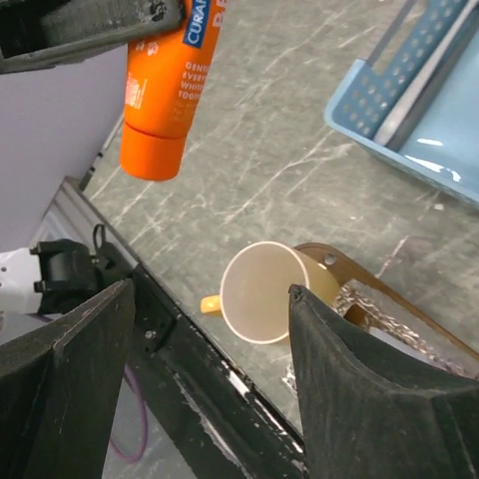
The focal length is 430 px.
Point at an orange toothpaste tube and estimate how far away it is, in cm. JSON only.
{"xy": [169, 64], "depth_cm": 17.4}
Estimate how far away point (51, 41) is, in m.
0.18
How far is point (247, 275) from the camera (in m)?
0.37
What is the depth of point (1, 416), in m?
0.06
